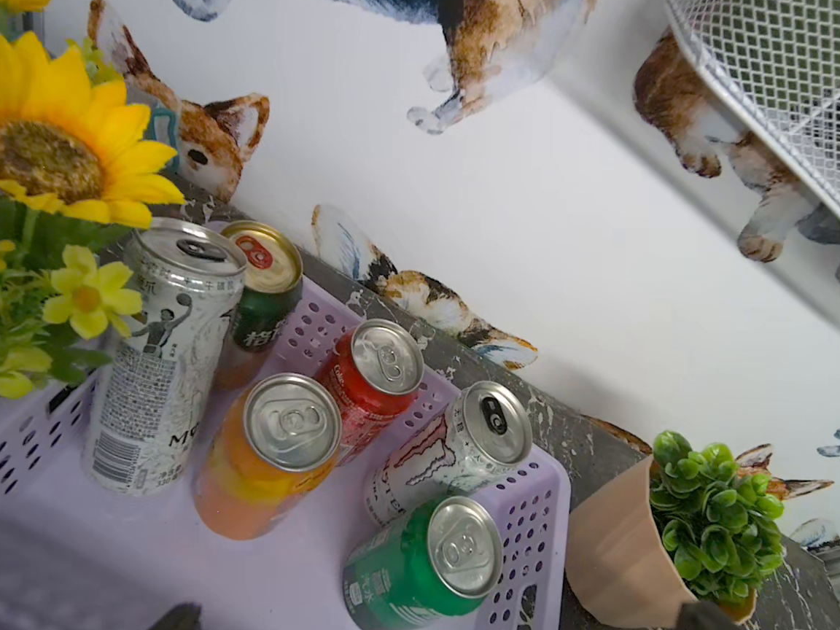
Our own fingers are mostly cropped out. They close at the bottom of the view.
Input: How distant is the lavender basket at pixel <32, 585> from the gripper fingertips?
Output: Around 0.291 m
Input: Should the jaws be shifted right to match up with the silver can at pixel <187, 266>? Reply YES or NO.
Output: NO
Input: Please find the distance between the orange can at pixel <275, 445> and the gripper's fingertips.
Output: Around 0.191 m
Input: Would the silver can at pixel <187, 266> remain out ahead of the end effector after it moves 0.08 m forward? Reply YES or NO.
Output: YES
